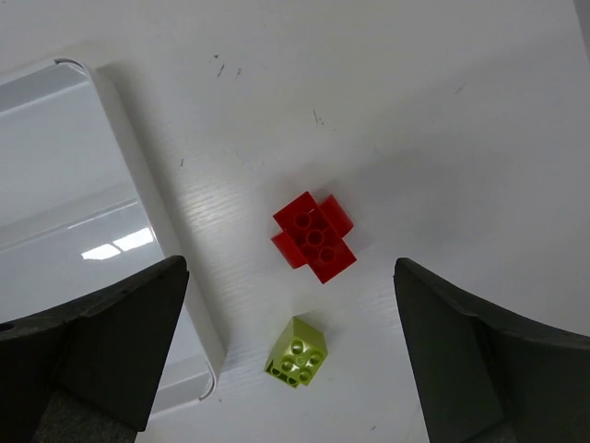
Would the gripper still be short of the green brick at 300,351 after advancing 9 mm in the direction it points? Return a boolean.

true

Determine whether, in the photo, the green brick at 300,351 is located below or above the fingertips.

below

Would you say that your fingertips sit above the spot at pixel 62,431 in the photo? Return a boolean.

true

